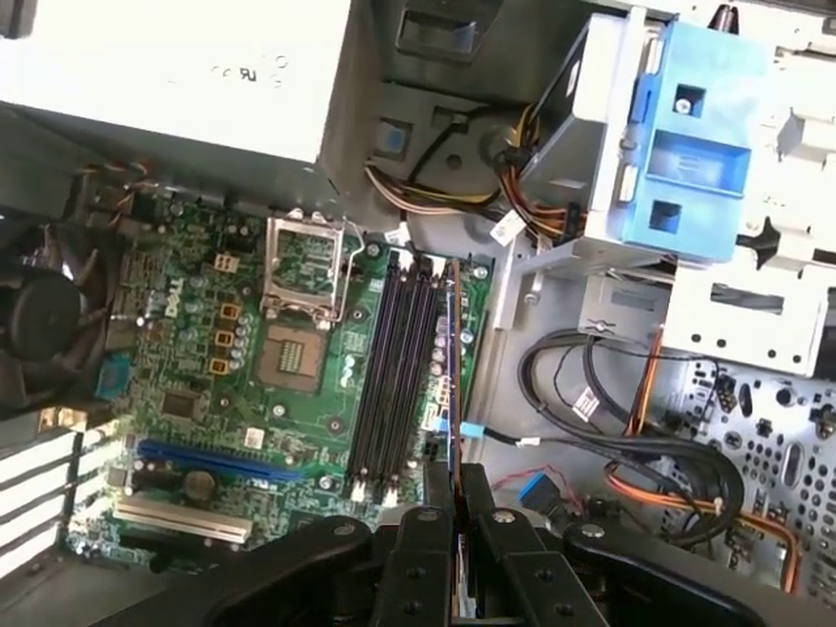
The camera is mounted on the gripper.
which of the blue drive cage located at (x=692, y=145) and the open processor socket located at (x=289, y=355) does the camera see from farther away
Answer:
The open processor socket
